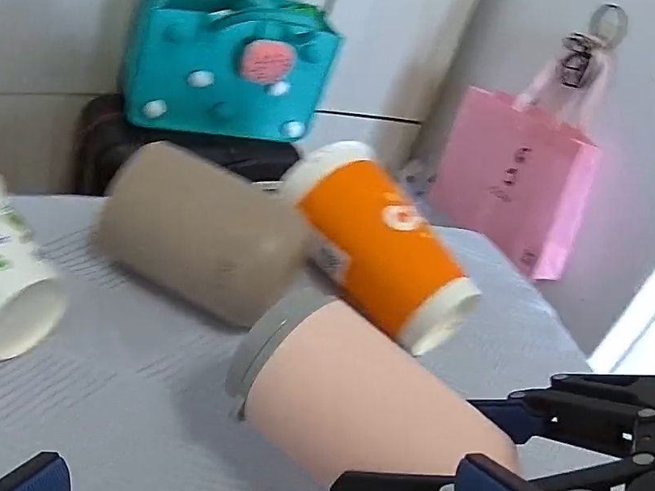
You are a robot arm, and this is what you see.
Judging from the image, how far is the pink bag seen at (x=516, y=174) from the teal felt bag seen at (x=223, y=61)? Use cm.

~54.8 centimeters

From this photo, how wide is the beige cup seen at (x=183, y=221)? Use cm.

~7.3 centimeters

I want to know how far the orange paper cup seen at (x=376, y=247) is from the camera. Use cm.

~36.3 centimeters

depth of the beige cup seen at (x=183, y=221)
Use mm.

~312 millimeters

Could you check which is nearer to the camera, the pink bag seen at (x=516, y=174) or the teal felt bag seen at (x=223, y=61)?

the teal felt bag

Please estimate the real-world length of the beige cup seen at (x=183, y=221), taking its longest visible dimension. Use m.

~0.111 meters

